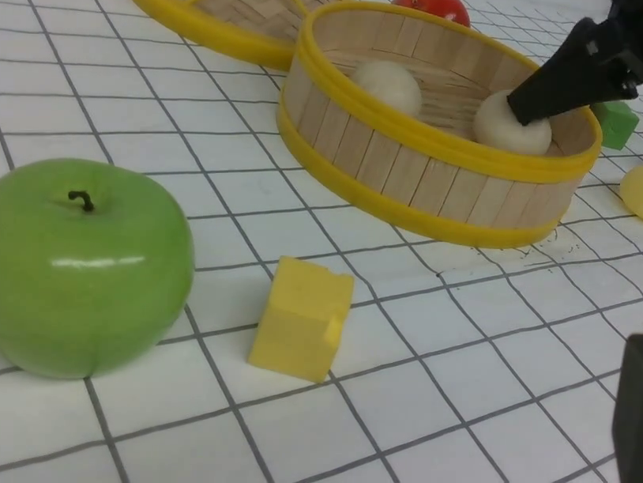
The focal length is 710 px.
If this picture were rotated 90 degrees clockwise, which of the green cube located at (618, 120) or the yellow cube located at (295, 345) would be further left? the yellow cube
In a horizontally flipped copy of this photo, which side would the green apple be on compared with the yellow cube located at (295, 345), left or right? right
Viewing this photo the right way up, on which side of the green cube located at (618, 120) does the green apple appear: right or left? left
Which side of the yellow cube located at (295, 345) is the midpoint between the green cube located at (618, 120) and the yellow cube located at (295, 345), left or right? right
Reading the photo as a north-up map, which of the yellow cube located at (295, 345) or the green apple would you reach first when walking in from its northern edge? the green apple
